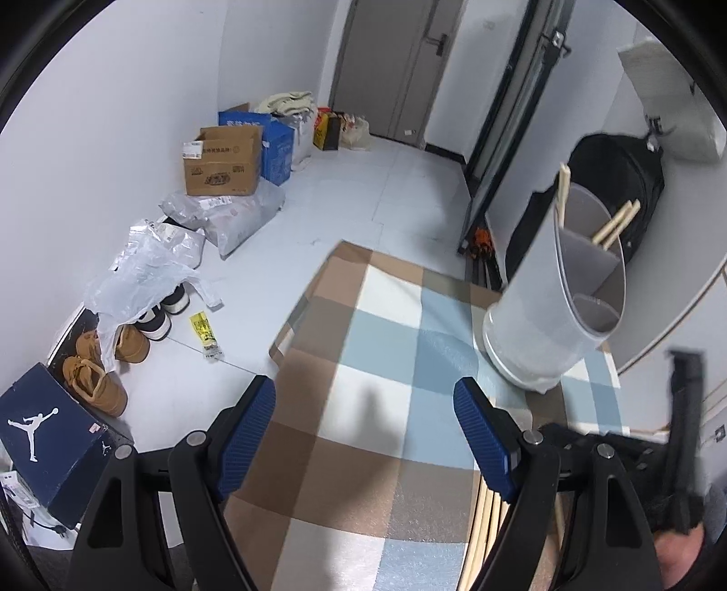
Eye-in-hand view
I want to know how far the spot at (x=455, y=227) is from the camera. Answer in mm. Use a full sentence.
The estimated depth of the spot at (x=455, y=227) from the camera is 1231 millimeters.
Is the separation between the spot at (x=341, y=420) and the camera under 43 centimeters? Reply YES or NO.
YES
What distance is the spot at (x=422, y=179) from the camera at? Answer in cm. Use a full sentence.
From where the picture was taken, the spot at (x=422, y=179) is about 154.4 centimeters away.
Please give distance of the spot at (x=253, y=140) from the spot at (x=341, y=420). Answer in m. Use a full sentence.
Measured in 3D, the distance from the spot at (x=253, y=140) to the spot at (x=341, y=420) is 0.871 meters.
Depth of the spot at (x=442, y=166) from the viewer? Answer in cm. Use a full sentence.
Measured from the camera, the spot at (x=442, y=166) is 183.3 centimeters away.
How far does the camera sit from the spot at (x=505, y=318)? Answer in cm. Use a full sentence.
From the lens, the spot at (x=505, y=318) is about 23.1 centimeters away.
